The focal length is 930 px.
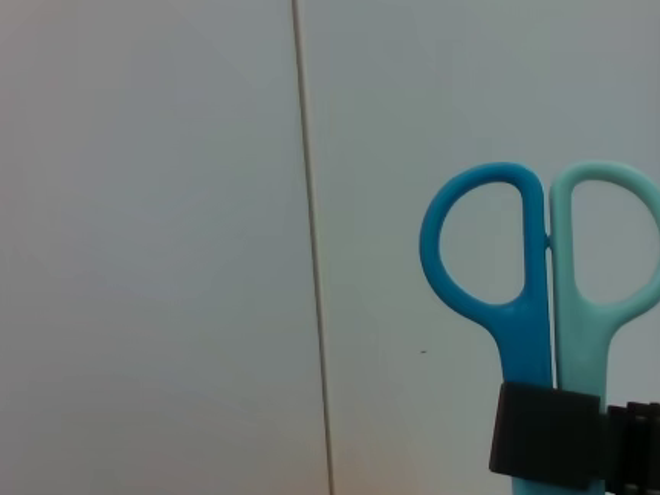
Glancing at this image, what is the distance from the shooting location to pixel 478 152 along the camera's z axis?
58.2cm

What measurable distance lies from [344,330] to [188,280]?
0.329 feet

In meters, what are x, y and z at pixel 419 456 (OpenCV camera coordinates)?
(0.050, 0.118, 0.522)

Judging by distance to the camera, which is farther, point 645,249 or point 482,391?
point 645,249

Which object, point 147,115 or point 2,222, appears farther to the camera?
point 147,115

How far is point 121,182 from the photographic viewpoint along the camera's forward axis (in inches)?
16.27

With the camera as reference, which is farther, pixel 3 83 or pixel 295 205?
pixel 295 205

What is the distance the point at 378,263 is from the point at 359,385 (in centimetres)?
6.9

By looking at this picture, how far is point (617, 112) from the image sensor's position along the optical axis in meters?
0.695

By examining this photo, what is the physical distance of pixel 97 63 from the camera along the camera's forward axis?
0.411m

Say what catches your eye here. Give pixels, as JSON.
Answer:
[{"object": "shanks", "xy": [579, 361]}]

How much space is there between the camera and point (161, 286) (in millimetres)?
421

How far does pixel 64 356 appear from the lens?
388 mm

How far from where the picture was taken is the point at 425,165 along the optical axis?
0.548 meters

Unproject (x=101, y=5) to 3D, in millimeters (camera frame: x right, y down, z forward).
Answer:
(-100, -107, 416)

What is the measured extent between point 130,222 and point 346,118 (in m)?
0.148

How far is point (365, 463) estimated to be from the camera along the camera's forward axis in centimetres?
49.5

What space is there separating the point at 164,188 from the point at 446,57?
0.223 metres
